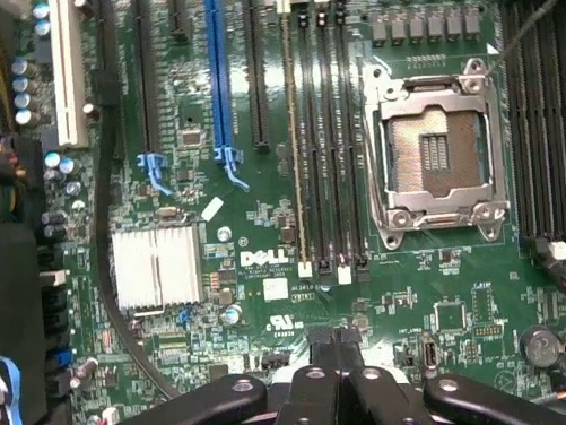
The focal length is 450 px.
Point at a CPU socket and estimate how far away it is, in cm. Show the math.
Position in the image: (434, 157)
Opposite edges: (429, 77), (441, 228)
Size in the image = √((441 - 429)² + (228 - 77)²) = 151 px
Actual size ≈ 8.5 cm
Distance = focal length · actual size / size in the image = 450 · 8.5 / 151 = 25.3 cm
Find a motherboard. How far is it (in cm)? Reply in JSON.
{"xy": [329, 163], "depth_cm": 24.8}
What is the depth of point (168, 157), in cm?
25.2
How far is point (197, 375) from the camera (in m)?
0.251
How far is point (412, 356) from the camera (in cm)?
25.0
